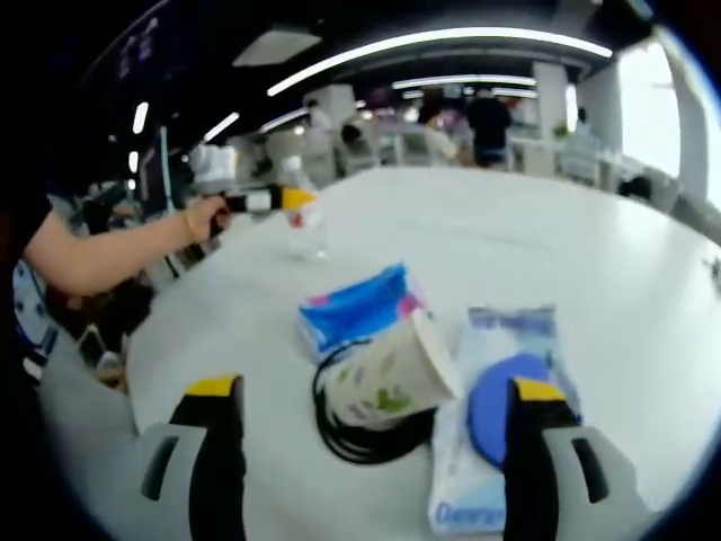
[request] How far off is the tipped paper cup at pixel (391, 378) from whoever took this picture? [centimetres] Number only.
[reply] 13.1
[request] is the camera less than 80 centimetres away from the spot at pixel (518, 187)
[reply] yes
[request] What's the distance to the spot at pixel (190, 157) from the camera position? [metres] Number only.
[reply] 0.222
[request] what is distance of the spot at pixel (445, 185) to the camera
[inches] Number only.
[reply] 26.5
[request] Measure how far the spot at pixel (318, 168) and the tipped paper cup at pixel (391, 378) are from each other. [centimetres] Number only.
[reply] 325.8
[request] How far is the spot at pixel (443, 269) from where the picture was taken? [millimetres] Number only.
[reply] 325
